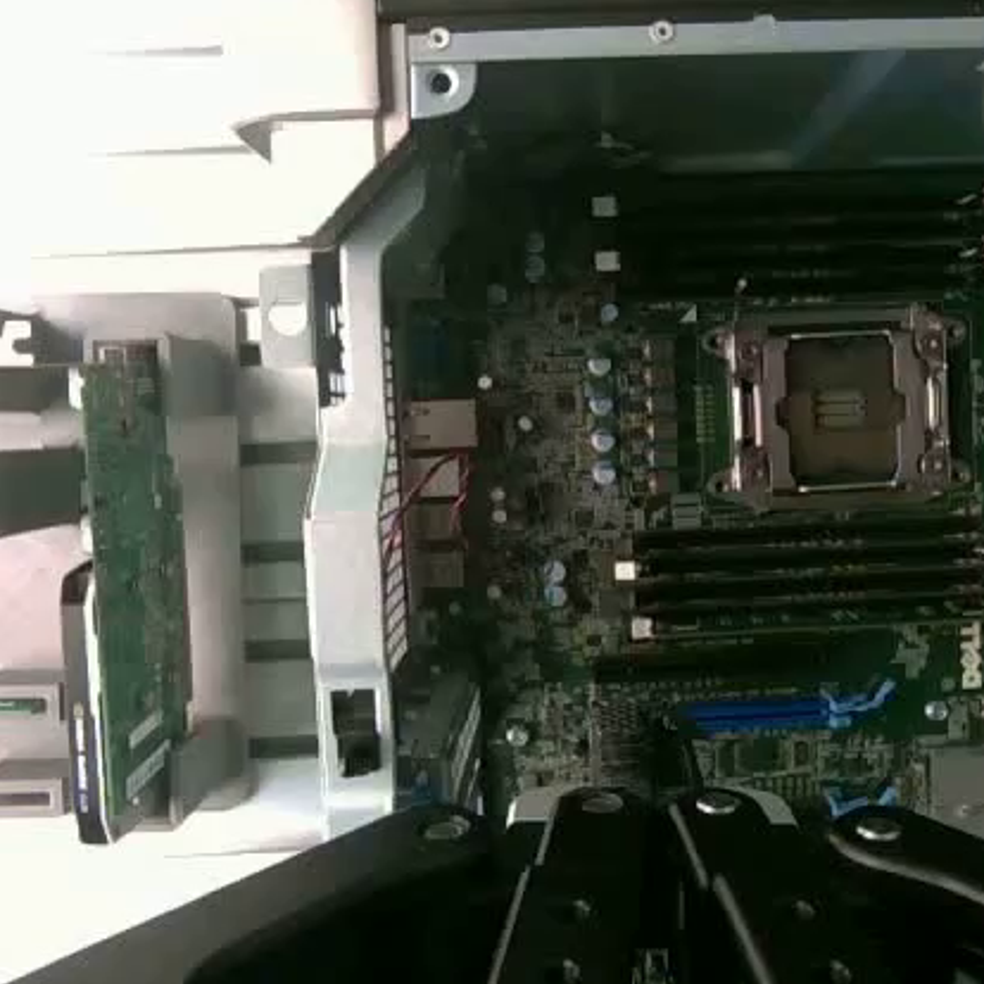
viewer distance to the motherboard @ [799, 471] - 359 millimeters.
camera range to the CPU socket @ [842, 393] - 359 millimeters.
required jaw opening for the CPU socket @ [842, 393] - 82 millimeters.
